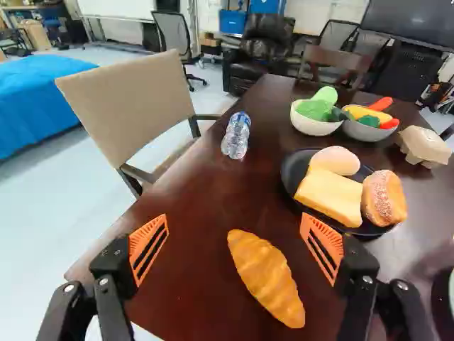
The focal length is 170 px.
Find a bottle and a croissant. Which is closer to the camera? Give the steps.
Bottle: at (236, 135), depth ≈ 42.6 cm
Croissant: at (266, 277), depth ≈ 21.0 cm
Depths: 21.0 < 42.6
Answer: croissant
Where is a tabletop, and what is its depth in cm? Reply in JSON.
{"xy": [202, 213], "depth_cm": 31.2}
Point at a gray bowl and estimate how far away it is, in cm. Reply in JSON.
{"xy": [367, 133], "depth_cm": 49.7}
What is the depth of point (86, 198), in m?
1.18
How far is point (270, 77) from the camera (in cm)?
94.8
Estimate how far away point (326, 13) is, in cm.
261.7
